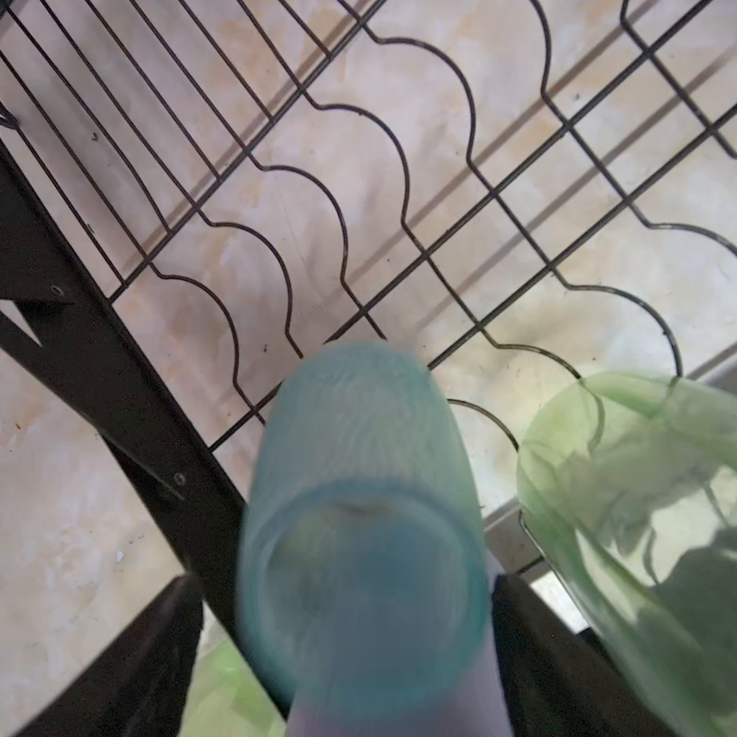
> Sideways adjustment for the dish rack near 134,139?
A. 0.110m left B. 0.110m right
A. 0.110m left
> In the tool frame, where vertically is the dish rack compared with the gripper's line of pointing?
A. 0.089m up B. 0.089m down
A. 0.089m up
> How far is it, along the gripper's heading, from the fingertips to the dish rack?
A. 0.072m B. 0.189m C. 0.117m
B. 0.189m
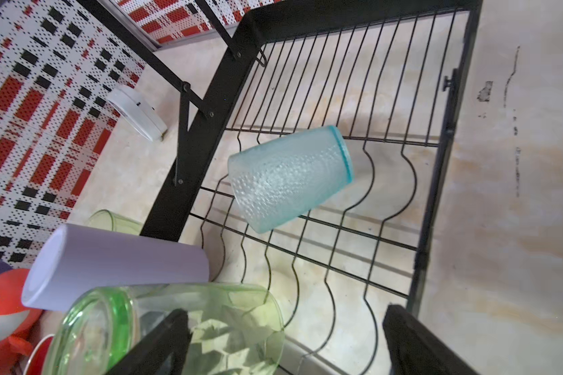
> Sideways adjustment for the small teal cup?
0.003m right
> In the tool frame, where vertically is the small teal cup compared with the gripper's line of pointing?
0.019m up
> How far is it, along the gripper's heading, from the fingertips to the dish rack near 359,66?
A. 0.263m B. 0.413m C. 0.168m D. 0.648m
A. 0.263m
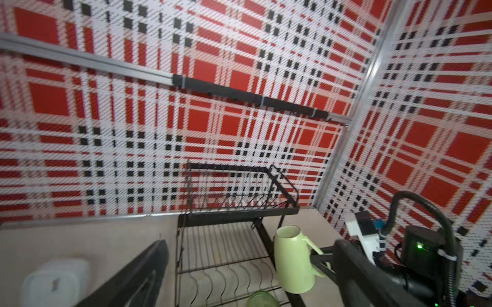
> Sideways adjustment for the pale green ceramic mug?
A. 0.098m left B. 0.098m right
B. 0.098m right
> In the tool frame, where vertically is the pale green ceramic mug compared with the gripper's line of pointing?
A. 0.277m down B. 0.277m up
A. 0.277m down
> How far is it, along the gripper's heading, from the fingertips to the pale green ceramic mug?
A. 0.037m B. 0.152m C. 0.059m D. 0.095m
B. 0.152m
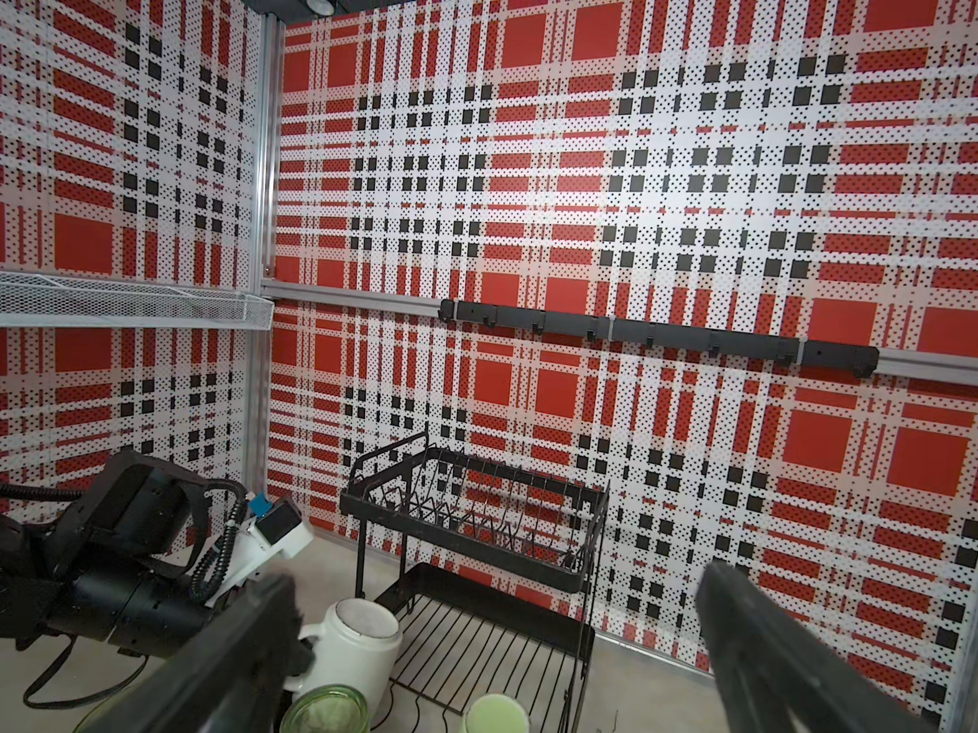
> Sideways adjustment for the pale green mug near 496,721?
0.001m right
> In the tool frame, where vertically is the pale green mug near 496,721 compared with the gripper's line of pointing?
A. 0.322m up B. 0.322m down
B. 0.322m down
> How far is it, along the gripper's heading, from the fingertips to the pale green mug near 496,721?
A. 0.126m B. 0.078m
A. 0.126m
